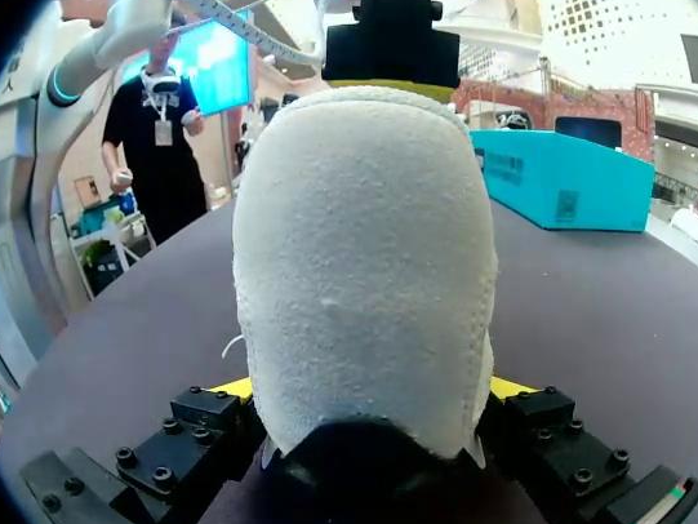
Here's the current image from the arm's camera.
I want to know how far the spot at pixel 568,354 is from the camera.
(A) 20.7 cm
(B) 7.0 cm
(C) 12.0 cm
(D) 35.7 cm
C
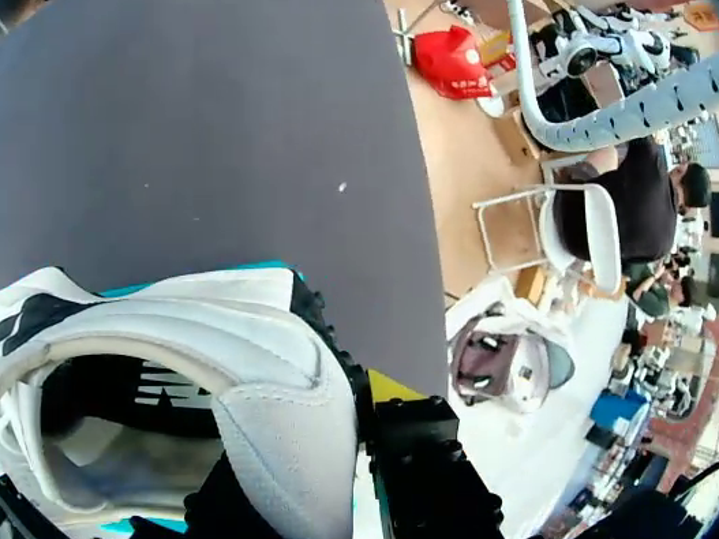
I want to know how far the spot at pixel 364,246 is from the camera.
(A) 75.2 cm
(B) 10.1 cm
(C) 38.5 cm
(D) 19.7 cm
C
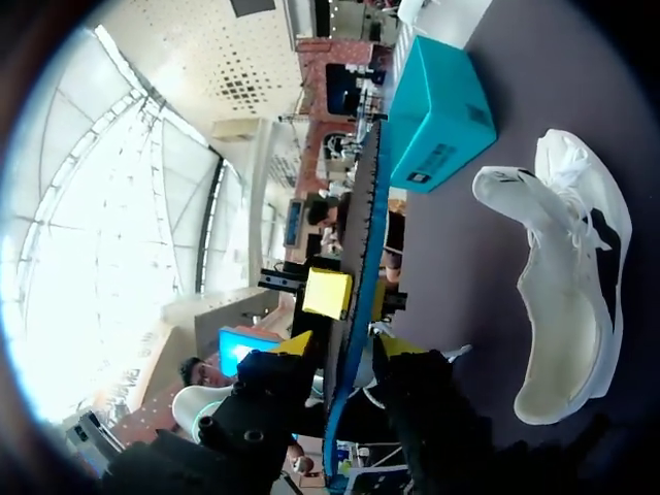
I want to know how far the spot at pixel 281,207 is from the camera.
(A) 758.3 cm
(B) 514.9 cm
A
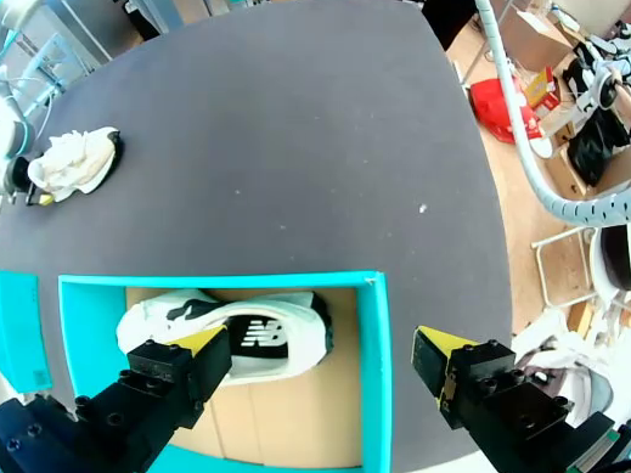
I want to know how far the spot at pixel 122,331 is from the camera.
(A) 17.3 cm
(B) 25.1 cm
B
